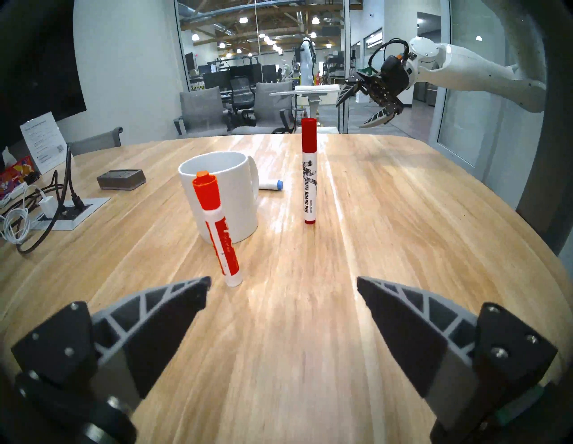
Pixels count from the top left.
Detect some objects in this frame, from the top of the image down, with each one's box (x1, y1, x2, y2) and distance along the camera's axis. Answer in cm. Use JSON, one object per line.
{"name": "black monitor", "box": [185, 52, 195, 70], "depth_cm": 376.8}
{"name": "black monitor", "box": [262, 64, 278, 83], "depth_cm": 416.4}
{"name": "black monitor", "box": [229, 64, 262, 84], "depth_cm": 375.5}
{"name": "black monitor", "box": [198, 65, 212, 74], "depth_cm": 446.1}
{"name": "black monitor", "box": [203, 70, 230, 90], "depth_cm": 390.1}
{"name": "gray office chair", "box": [230, 76, 255, 114], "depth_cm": 397.5}
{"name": "gray office chair", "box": [231, 81, 295, 135], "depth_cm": 215.6}
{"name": "gray office chair", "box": [173, 86, 231, 139], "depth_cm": 223.2}
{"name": "red whiteboard marker", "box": [301, 118, 317, 224], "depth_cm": 23.1}
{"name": "gray office chair", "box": [68, 127, 123, 156], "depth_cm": 94.5}
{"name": "white mug", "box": [178, 151, 259, 243], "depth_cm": 23.7}
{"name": "orange marker", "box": [192, 171, 242, 287], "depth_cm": 15.6}

